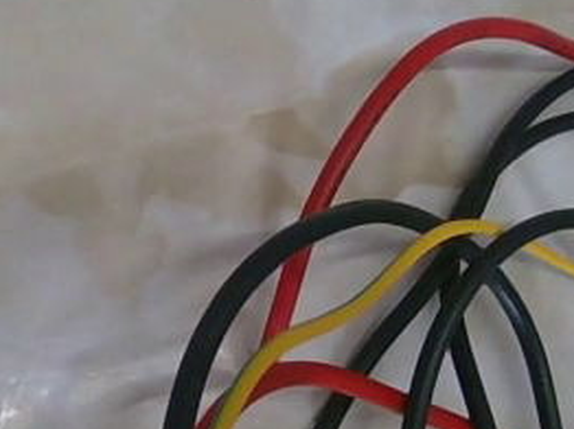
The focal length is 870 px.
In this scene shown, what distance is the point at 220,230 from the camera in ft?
0.42

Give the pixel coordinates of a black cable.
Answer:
(187, 379)

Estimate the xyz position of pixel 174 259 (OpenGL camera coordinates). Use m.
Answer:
(-0.016, -0.007, -0.124)

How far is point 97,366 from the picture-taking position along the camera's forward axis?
115 mm

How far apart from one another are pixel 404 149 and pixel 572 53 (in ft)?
0.13

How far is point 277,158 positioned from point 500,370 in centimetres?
5.1

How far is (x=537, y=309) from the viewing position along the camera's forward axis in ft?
0.50

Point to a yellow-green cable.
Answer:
(347, 314)

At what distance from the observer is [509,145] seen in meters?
0.15

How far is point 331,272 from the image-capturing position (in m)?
0.14

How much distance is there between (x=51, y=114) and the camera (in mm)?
120

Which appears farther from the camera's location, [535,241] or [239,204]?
[535,241]

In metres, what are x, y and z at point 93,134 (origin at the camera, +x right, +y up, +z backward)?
(-0.028, 0.011, -0.122)

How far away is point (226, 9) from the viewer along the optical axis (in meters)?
0.14

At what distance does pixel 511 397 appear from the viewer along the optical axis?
0.15 metres

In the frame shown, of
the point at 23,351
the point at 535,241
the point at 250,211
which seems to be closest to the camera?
the point at 23,351

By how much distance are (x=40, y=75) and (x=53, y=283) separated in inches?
1.18

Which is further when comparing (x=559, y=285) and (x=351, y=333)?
(x=559, y=285)
